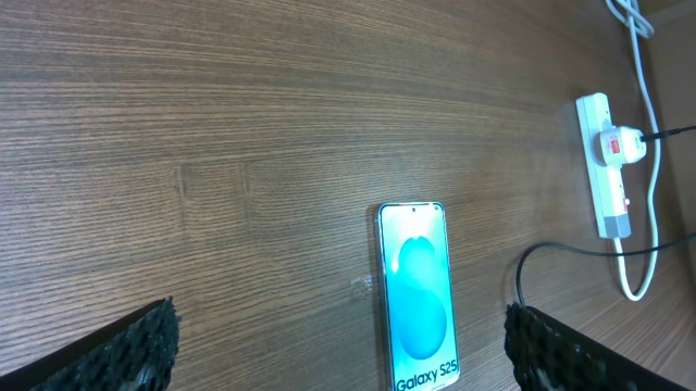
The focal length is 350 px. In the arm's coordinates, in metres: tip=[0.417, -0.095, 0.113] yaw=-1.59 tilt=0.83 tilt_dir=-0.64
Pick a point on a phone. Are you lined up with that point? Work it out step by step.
Phone: pixel (421, 354)
Spot straight below the gripper: (225, 288)
Gap right in the image ~ 0.146 m
Gap up in the image ~ -0.052 m
Image right, in the arm's axes = (cos(yaw), sin(yaw)) = (cos(-1.59), sin(-1.59)) = (-0.019, -1.000)
Image up, in the arm's axes = (-sin(yaw), cos(yaw)) = (1.000, -0.019)
Move = gap right * image right + gap up * image up = 0.146 * (-0.019, -1.000) + (-0.052) * (1.000, -0.019) = (-0.055, -0.145) m
Goal = tip + move = (0.417, -0.095) + (-0.055, -0.145) = (0.362, -0.240) m
Length of the move = sqrt((-0.055)**2 + (-0.145)**2) = 0.155 m
Lined up (within 0.02 m)? 0.155 >= 0.02, so no
